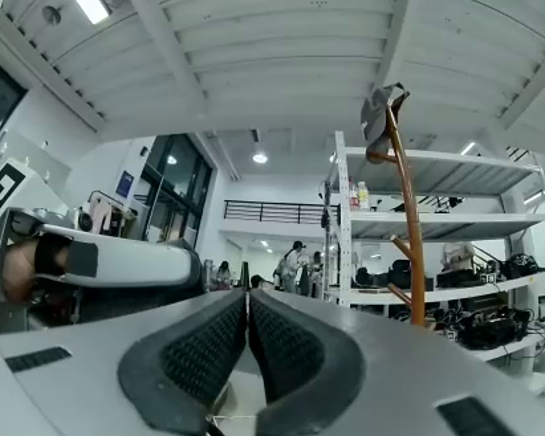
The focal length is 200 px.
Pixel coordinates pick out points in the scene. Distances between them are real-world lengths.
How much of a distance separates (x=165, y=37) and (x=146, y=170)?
328.0cm

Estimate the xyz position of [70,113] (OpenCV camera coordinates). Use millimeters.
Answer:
(-2810, -1396, 1712)

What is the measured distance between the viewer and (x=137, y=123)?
218.0 cm

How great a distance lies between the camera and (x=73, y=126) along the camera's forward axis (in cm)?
180.8

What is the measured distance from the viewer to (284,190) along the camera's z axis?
5997 mm

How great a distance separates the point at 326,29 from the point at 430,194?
1.690 meters

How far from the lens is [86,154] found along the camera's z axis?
2.123m

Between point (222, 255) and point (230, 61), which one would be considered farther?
point (222, 255)

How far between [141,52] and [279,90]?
59.14 inches

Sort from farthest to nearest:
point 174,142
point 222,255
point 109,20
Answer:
point 222,255
point 174,142
point 109,20

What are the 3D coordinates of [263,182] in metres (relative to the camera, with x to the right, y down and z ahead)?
(-0.280, -1.116, 6.180)

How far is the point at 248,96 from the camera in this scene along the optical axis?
193.8 centimetres

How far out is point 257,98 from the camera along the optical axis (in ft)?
6.452

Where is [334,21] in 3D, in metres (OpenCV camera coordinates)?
(0.557, -1.507, 1.120)

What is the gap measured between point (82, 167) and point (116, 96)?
3.937ft

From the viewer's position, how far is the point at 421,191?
5.269 ft

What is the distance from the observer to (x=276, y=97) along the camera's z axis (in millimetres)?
1941

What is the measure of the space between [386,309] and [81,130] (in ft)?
16.743

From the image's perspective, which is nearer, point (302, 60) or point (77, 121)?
point (302, 60)

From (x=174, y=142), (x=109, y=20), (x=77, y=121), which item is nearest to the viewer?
(x=109, y=20)

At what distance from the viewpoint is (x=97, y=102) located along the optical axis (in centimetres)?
187.5

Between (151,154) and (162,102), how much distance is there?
2.249 meters
